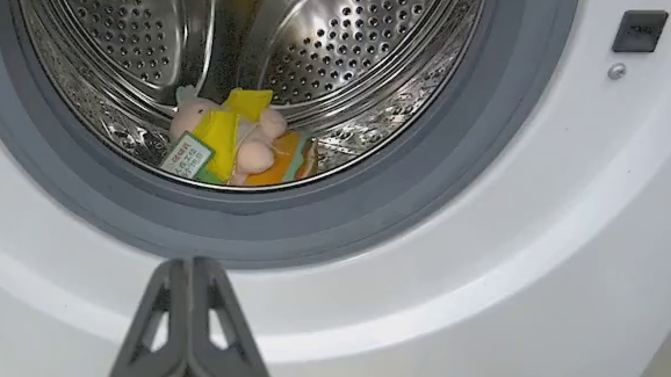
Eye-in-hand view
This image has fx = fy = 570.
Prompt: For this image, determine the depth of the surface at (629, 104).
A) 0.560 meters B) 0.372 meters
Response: B) 0.372 meters

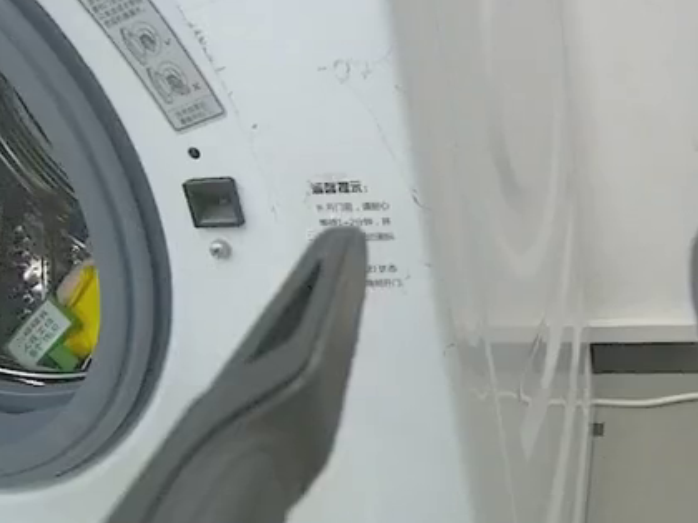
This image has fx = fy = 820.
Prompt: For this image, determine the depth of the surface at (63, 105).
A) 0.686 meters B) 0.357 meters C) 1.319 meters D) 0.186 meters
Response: B) 0.357 meters

